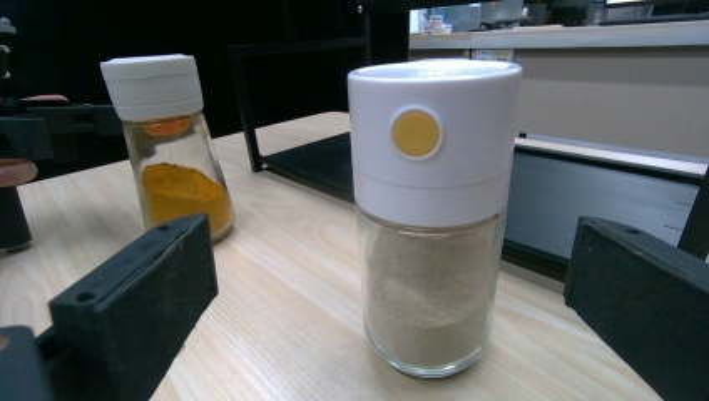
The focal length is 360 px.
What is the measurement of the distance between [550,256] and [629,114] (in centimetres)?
147.8

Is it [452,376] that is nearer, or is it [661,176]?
[452,376]

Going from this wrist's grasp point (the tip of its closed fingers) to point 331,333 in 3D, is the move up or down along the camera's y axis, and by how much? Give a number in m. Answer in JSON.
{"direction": "down", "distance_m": 0.066}

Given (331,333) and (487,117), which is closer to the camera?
(487,117)

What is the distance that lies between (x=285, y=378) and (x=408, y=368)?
0.195 ft

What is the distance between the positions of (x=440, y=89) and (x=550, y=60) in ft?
5.418

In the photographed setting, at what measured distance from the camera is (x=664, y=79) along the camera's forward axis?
1.248 m

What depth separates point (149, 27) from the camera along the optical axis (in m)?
1.151

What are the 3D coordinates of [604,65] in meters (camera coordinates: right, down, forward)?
(0.940, -0.504, 1.352)

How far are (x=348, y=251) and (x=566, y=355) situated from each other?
5.83 inches

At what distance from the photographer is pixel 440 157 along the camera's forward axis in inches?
4.98

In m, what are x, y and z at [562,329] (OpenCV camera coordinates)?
(0.112, 0.070, 0.194)

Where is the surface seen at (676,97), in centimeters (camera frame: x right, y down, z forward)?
(111.2, -35.4, 124.5)

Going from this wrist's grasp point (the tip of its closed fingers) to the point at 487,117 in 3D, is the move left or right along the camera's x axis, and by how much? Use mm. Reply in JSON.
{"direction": "right", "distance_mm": 36}

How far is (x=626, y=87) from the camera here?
1331 mm

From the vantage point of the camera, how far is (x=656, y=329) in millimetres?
72

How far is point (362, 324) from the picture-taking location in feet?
0.676

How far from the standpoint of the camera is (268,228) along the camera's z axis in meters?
0.311

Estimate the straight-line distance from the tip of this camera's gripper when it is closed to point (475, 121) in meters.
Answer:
0.047

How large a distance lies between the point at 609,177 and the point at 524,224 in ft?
0.499

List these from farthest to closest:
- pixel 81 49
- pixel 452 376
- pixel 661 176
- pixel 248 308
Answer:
pixel 81 49 → pixel 661 176 → pixel 248 308 → pixel 452 376

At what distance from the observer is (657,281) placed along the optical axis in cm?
7.1

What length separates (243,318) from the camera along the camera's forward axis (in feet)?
0.695

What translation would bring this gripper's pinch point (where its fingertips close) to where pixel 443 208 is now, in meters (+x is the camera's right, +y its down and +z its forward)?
(0.025, -0.004, 0.023)

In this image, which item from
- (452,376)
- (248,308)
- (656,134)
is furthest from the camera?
(656,134)

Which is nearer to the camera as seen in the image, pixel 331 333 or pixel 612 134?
pixel 331 333

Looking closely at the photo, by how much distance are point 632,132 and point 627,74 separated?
21.9 cm
